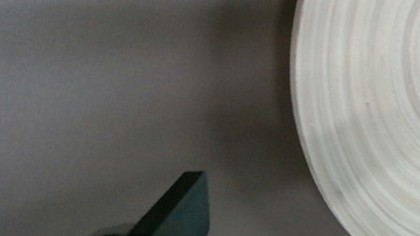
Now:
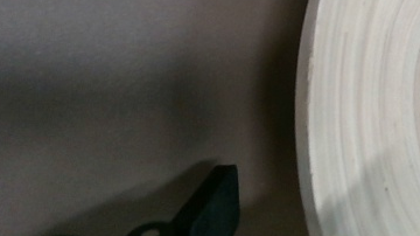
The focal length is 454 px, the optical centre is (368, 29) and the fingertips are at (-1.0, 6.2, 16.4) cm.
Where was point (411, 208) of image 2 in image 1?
[389, 121]
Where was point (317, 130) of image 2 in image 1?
[304, 55]
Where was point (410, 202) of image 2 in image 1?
[388, 116]
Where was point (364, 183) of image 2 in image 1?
[346, 97]
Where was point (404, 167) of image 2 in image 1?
[387, 91]
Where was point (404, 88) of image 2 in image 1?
[394, 32]
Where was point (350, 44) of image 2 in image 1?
out of view
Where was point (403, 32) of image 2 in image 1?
out of view
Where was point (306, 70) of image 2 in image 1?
[298, 14]
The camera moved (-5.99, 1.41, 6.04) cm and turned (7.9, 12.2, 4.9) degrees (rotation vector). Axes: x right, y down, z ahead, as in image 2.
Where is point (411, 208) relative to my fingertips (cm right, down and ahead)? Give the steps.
In image 1: (389, 121)
Lens distortion: small
Corrected for the turn = (389, 121) rotated by (-7.9, -12.2, -4.9) degrees = (302, 192)
Disparity in x = 302 − 411 = -109 px
Pixels from centre = 302 − 368 = -66 px
Depth = (focal length × move right − pixels from centre × move ahead) ÷ disparity = (454 × (-5.99) − (-66) × 6.04) ÷ (-109) = (-2719.46 − (-398.64)) ÷ (-109) = -2320.82 ÷ (-109) = 21.3 cm
Right of the camera = (x − centre x) × depth ÷ focal length = (411 − 368) × 21.3 ÷ 454 = 2.0 cm
Down from the camera = (y − centre y) × depth ÷ focal length = (208 − 29) × 21.3 ÷ 454 = 8.4 cm
Offset = (right, down, depth) − fingertips = (2.0, 8.4, 21.3) − (-1.0, 6.2, 16.4) = (3.0, 2.2, 4.9) cm
Between the fingers? no
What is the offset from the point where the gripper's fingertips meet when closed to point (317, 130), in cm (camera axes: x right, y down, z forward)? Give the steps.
In image 1: (304, 55)
Lens distortion: small
Corrected for the turn = (304, 55) rotated by (-7.9, -12.2, -4.9) degrees = (204, 132)
Disparity in x = 204 − 317 = -113 px
Pixels from centre = 204 − 368 = -164 px
Depth = (focal length × move right − pixels from centre × move ahead) ÷ disparity = (454 × (-5.99) − (-164) × 6.04) ÷ (-113) = (-2719.46 − (-990.56)) ÷ (-113) = -1728.9 ÷ (-113) = 15.3 cm
Right of the camera = (x − centre x) × depth ÷ focal length = (317 − 368) × 15.3 ÷ 454 = -1.7 cm
Down from the camera = (y − centre y) × depth ÷ focal length = (130 − 29) × 15.3 ÷ 454 = 3.4 cm
Offset = (right, down, depth) − fingertips = (-1.7, 3.4, 15.3) − (-1.0, 6.2, 16.4) = (-0.7, -2.8, -1.1) cm
Between the fingers? no
